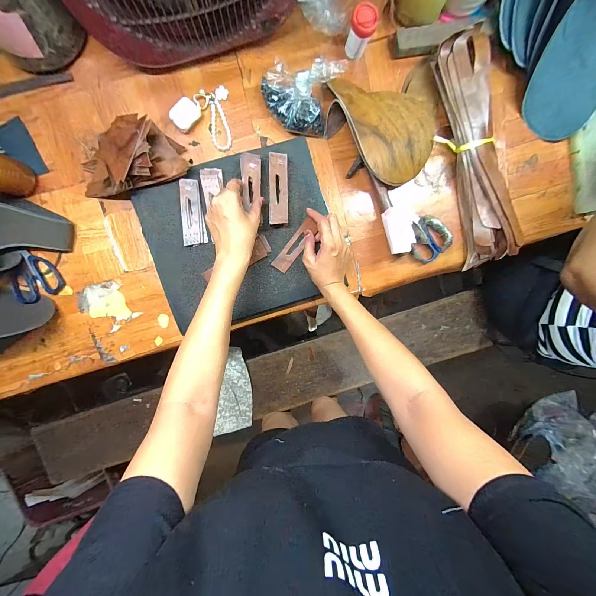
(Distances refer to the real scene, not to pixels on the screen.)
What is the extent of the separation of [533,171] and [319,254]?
0.500m

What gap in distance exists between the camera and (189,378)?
0.342 m

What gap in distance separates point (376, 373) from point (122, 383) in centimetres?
107.5

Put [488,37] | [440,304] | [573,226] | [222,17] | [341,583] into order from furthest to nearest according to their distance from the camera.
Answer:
1. [440,304]
2. [573,226]
3. [488,37]
4. [222,17]
5. [341,583]

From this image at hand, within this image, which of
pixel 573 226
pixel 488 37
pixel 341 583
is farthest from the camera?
pixel 573 226

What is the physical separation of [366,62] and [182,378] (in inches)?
25.54

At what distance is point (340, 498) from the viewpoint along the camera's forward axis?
0.775ft

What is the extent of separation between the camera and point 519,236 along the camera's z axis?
500 millimetres

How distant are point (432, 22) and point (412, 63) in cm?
6.9

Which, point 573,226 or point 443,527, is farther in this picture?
point 573,226

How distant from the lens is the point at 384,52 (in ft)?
1.683

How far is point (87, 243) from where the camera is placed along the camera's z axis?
50.0 cm

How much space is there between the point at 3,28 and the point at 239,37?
1.123ft

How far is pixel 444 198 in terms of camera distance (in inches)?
21.23

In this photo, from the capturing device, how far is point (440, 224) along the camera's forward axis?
0.526m

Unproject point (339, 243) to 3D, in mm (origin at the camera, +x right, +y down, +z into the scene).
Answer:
(71, -93, 451)

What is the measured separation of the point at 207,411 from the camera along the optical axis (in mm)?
339

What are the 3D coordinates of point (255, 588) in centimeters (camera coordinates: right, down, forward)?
(-2.7, 18.5, 16.8)

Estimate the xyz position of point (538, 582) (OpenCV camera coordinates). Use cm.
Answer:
(14.9, 17.6, 16.4)

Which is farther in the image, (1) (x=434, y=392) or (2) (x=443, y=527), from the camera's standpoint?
(1) (x=434, y=392)

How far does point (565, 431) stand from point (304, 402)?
50.42 inches

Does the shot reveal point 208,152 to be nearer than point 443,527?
No

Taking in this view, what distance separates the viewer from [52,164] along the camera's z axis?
18.99 inches
